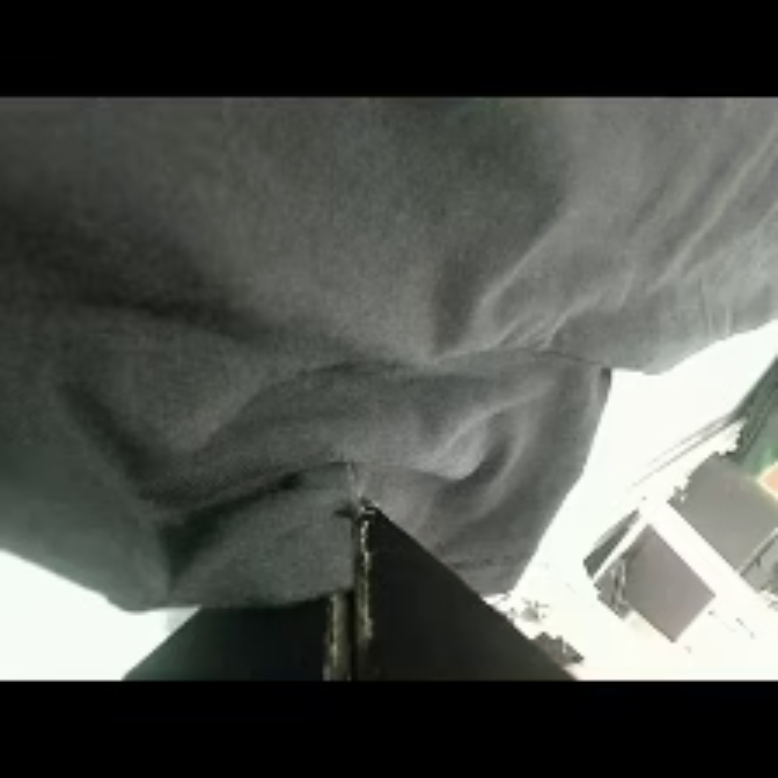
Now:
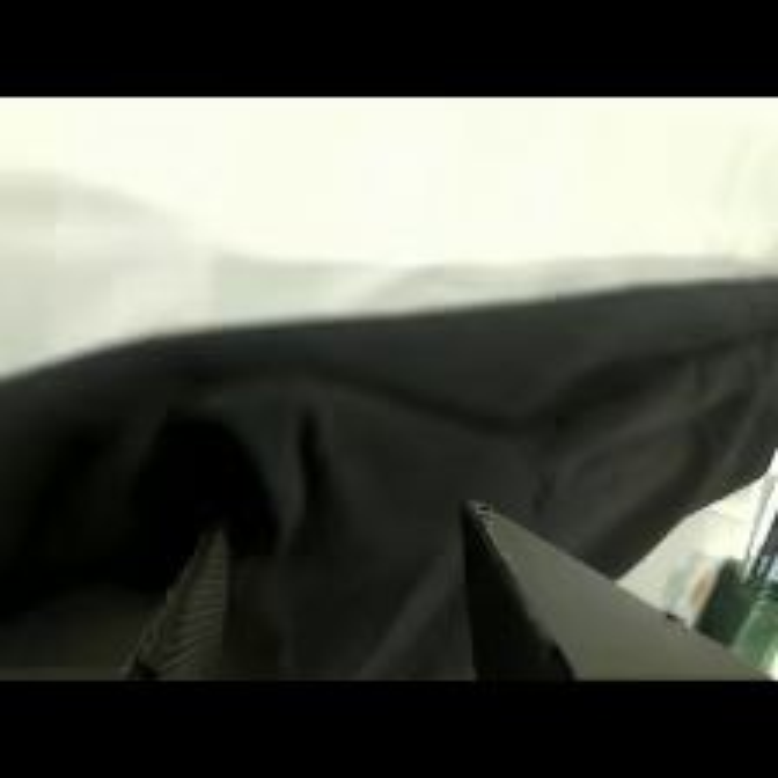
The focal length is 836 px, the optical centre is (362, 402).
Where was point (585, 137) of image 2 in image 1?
out of view
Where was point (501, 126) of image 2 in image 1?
out of view
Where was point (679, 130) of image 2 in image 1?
out of view
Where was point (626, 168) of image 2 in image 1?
out of view
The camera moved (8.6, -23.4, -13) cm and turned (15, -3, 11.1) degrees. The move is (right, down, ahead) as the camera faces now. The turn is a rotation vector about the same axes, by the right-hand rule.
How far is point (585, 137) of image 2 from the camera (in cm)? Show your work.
In image 1: out of view, so can't triangulate
Depth ~ 30.8 cm
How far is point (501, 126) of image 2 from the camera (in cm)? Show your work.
In image 1: out of view, so can't triangulate
Depth ~ 26.7 cm
